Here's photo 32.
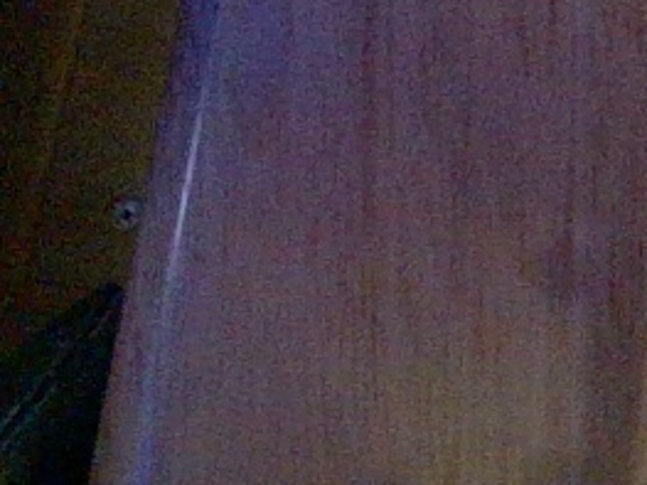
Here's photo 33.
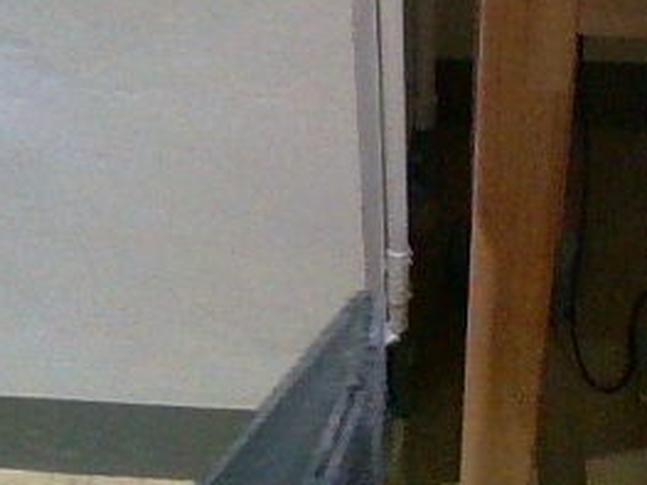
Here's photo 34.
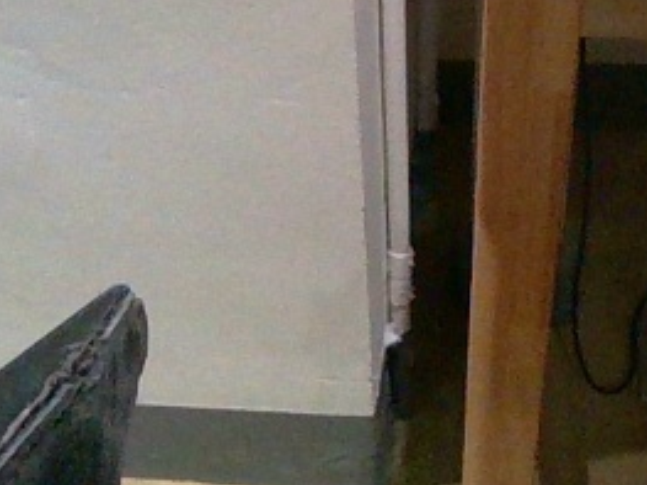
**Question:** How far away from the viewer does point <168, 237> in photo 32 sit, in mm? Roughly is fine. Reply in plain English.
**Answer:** Its depth is about 79 millimeters.

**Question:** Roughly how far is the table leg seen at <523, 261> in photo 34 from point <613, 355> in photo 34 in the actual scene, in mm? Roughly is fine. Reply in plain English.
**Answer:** Roughly 760 millimeters in a straight line.

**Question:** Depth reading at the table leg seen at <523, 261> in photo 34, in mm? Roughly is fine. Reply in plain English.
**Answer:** Its depth is about 449 millimeters.

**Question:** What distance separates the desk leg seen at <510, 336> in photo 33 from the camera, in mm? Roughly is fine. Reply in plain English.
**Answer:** Close to 481 millimeters.

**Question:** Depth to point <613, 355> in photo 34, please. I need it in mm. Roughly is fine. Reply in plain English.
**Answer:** It's about 1155 millimeters away.

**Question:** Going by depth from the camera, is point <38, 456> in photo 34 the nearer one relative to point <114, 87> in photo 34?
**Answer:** yes

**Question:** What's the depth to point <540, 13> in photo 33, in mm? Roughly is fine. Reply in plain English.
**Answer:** Close to 367 millimeters.

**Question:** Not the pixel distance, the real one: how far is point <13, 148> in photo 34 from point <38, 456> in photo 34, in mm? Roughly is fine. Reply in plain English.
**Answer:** That's roughly 766 millimeters.

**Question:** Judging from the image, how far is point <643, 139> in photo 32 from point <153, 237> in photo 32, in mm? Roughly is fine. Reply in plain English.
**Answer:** Around 41 millimeters, point to point.

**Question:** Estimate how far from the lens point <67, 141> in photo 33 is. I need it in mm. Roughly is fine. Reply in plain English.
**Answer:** Depth: 800 millimeters.

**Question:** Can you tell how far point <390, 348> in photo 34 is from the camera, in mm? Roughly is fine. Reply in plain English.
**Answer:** About 985 millimeters from the camera.

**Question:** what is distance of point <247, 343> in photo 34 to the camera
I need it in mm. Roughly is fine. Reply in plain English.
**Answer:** Close to 920 millimeters.

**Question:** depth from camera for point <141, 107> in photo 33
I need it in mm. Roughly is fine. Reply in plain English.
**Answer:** 771 millimeters.

